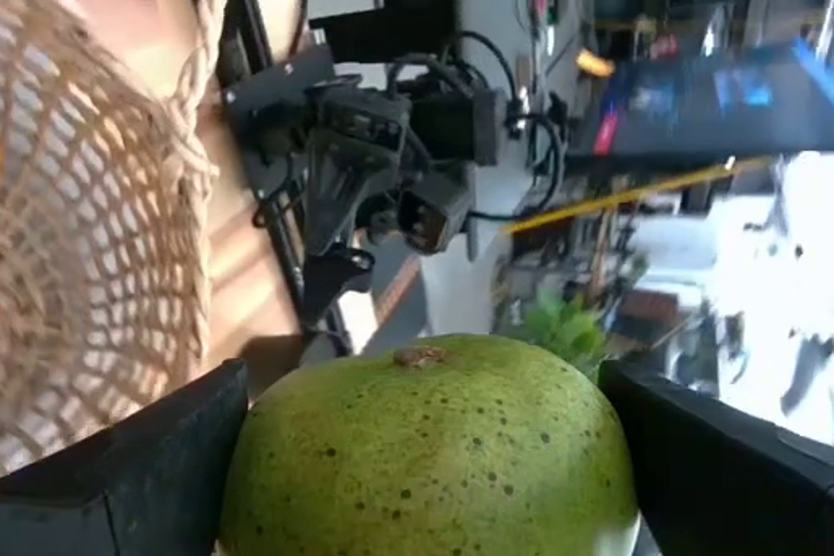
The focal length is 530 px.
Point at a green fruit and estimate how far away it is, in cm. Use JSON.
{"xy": [429, 464], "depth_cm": 7.4}
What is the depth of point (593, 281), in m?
5.39
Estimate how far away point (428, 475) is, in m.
0.07
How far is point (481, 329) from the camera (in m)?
4.73
